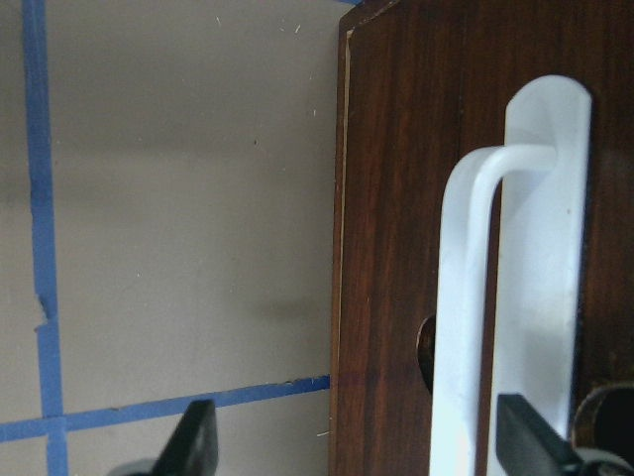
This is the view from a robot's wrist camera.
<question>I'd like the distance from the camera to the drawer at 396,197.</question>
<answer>22.5 cm</answer>
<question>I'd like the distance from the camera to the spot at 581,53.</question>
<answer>13.3 cm</answer>
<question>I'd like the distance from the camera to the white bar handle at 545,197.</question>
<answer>13.8 cm</answer>
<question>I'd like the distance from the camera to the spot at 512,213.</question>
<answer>14.9 cm</answer>
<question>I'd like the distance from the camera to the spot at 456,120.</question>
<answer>18.4 cm</answer>
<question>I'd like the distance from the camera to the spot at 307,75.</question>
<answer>27.5 cm</answer>
